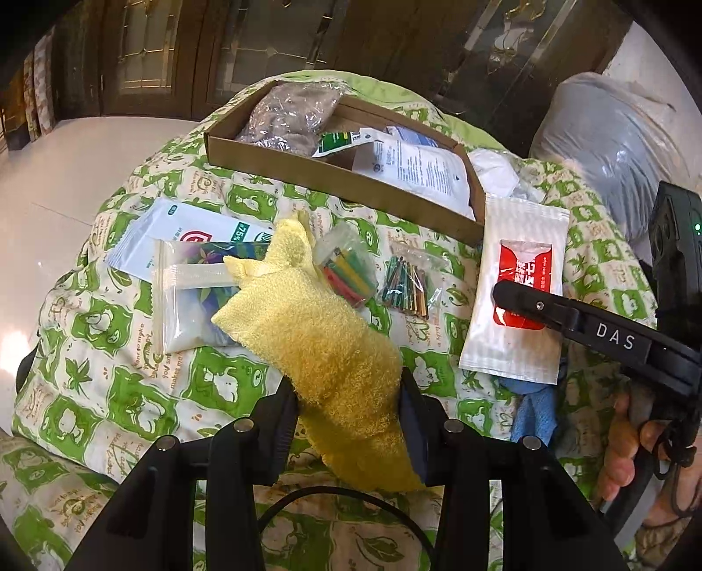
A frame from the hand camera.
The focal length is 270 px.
* **lens-to-spot at pixel column 244, row 270 distance:** 12.1 centimeters
* **the spot at pixel column 377, row 314 camera distance:** 20.6 centimeters
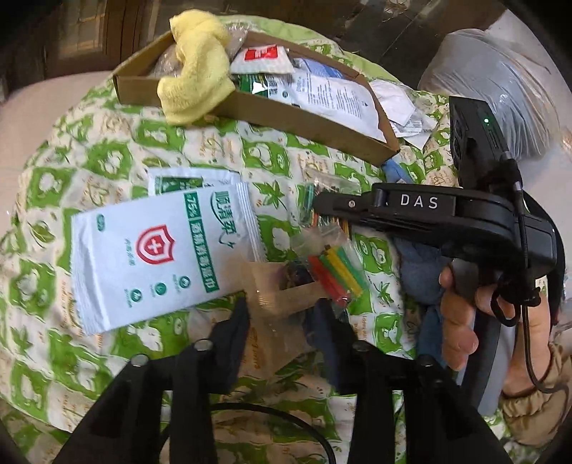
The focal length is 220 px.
* **lens-to-spot at pixel column 252, row 182 distance:** 16.3 centimeters
* **the spot at pixel column 223, row 183 camera distance:** 14.5 centimeters
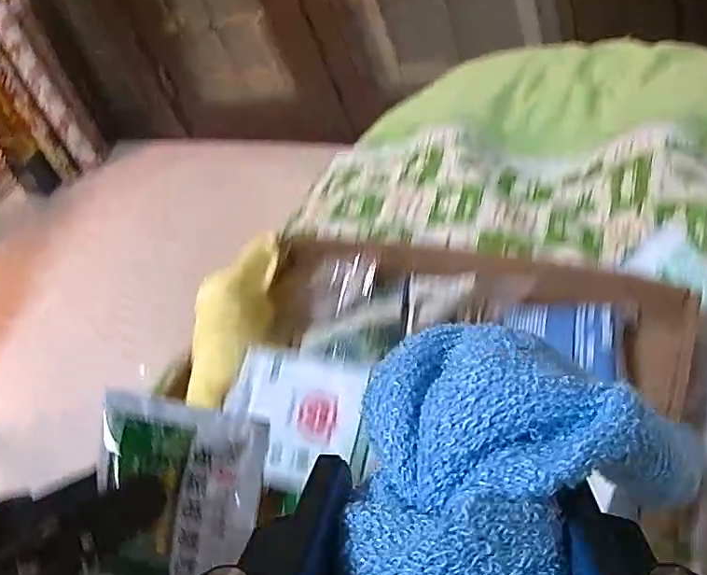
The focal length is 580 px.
* **lens-to-spot at pixel column 238, row 185 distance:** 169.2 centimeters
* **the spot at pixel column 199, row 327 camera distance:** 34.9 centimeters
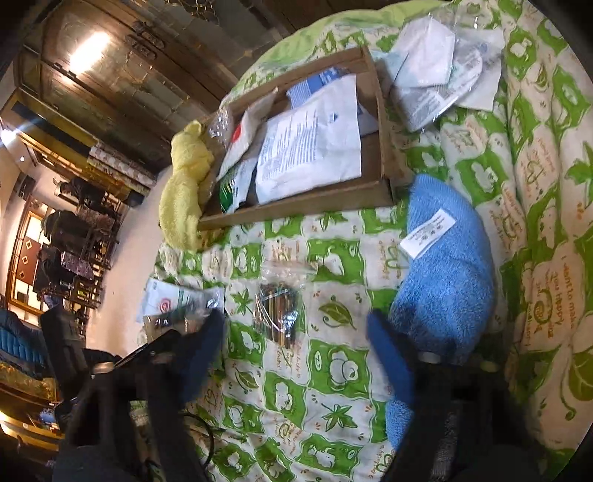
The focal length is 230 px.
* **lens-to-spot at pixel column 404, row 84 distance:** 16.2 centimeters
* **the spot at pixel column 135, row 176 camera distance:** 195.0 centimeters
